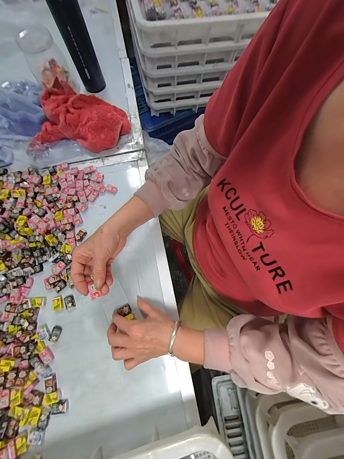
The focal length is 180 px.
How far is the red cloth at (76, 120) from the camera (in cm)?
48.3
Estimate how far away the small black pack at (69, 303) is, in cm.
38.4
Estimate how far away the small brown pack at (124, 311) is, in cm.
37.7
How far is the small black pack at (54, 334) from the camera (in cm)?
36.5
